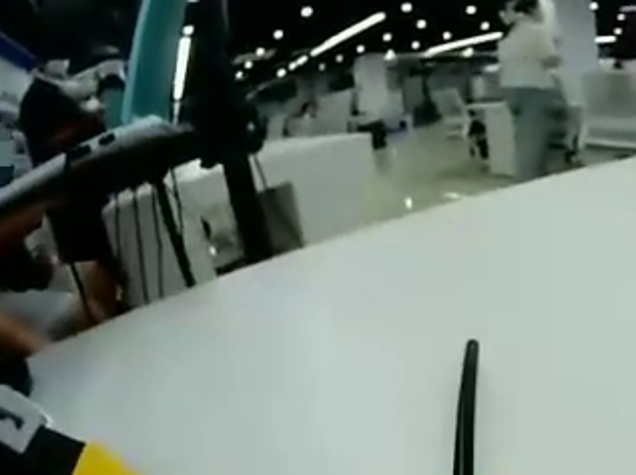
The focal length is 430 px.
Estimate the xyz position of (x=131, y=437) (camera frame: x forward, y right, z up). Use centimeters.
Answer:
(18.5, -10.2, -9.5)

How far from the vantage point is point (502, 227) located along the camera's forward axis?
13.87 inches

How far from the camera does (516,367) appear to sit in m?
0.17

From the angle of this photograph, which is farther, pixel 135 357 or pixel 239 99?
pixel 239 99

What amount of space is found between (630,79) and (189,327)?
325.1cm

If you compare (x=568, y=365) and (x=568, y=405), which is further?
(x=568, y=365)

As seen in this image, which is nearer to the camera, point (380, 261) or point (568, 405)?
point (568, 405)

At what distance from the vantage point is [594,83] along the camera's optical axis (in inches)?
101.54

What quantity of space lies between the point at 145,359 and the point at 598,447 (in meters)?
0.26

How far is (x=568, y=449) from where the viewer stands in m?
0.12

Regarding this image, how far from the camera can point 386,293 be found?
0.906ft

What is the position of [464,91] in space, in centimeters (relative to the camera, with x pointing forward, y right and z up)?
(483.8, 171.6, 185.9)

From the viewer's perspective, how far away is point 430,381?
0.582 ft

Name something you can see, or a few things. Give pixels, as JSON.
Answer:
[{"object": "black cable", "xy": [466, 421]}]

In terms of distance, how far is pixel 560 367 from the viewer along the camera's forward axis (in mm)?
158

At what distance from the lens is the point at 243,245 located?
0.52 meters

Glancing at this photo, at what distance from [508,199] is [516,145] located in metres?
3.36

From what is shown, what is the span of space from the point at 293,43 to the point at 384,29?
3.682 ft
